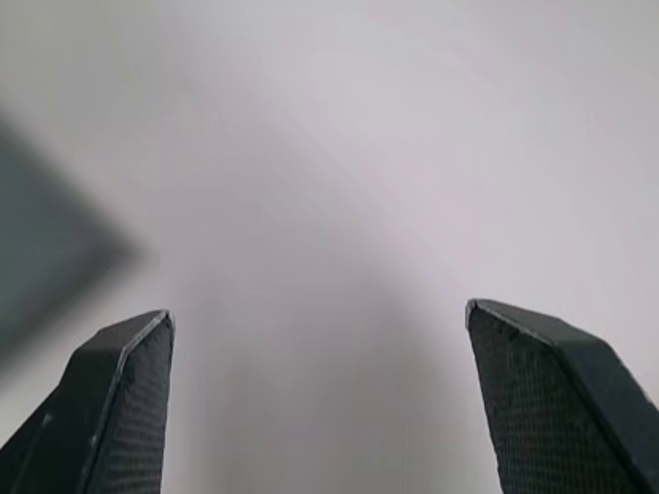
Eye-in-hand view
What depth does the camera see the spot at (535,474) at in cm?
=> 7.8
What depth does the camera see the spot at (86,402) at in cm?
=> 6.5
What depth does the camera see the spot at (124,224) at in cm?
=> 17.7
What depth does the camera see the spot at (72,439) at in cm?
=> 6.1
What depth does the camera see the spot at (69,483) at in cm?
=> 5.7
What depth does the camera see the spot at (138,401) at in cm?
=> 7.4
Please tell me the depth of the spot at (138,404) as seen from the camera. Report lengths in cm.
=> 7.4
